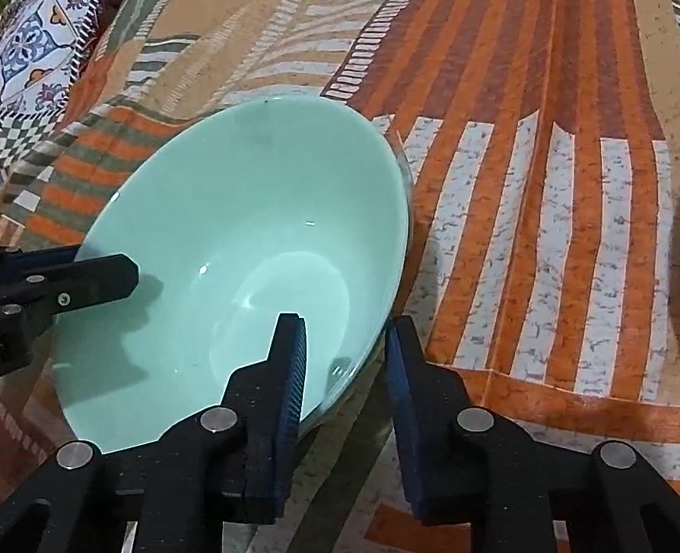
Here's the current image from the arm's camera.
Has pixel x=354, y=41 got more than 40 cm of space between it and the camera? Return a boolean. False
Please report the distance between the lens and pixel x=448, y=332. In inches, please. 6.0
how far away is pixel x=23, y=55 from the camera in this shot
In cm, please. 46.1
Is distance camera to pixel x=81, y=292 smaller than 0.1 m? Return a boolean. False
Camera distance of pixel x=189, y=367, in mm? 180
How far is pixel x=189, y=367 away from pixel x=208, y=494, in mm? 121
